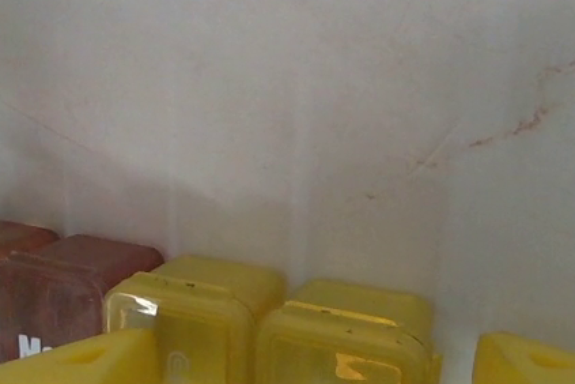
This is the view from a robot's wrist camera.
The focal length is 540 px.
Check the wrist cam and decide if the hand goes up or down to aim at the yellow box at (x=203, y=296). Tell me briefly.
Should be up.
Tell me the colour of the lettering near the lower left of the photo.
The lettering is white.
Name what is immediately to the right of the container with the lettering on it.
A yellow plastic container is next to it.
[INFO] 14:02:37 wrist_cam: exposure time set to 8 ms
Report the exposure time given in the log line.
8 ms
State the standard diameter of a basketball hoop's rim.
18 inches (about 46 cm)
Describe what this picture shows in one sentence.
A row of yellow and dark red plastic containers stands along the bottom of a pale, scuffed surface, with yellow gripper fingers at the lower edge.
